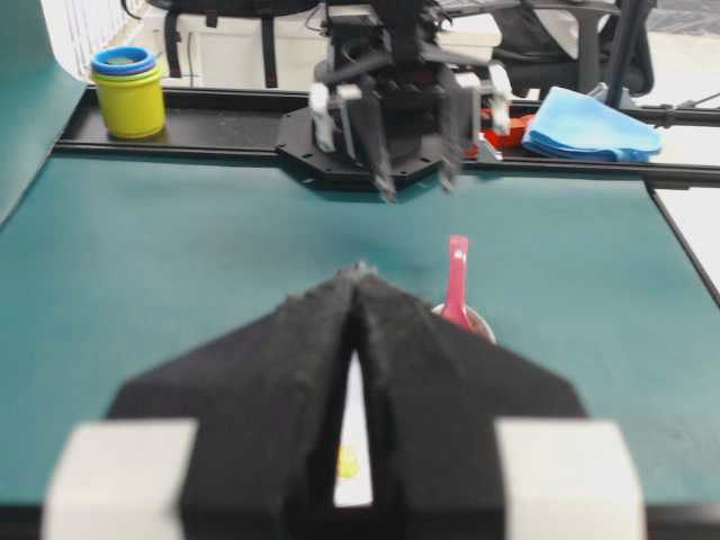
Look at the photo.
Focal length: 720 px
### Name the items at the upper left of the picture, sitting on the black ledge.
They are stacked cups, yellow on the outside with blue at the top.

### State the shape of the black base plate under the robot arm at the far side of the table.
It is a flat plate with angled corners, roughly octagonal.

### Can you estimate how far the surface at <209, 104> is from the blue cloth at pixel <591, 125>? [centimeters]
48.6

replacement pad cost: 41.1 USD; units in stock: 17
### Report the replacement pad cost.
The replacement pad cost is 41.1 USD.

### Distance from camera: which is greater, the blue cloth at pixel <591, 125> or the surface at <381, 261>?
blue cloth at pixel <591, 125>

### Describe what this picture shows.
A blurry dark gripper reaches over a teal tabletop holding a white object with a yellow mark and a pink-handled item in a round container, with a robot arm, stacked cups and a blue cloth along the far edge.

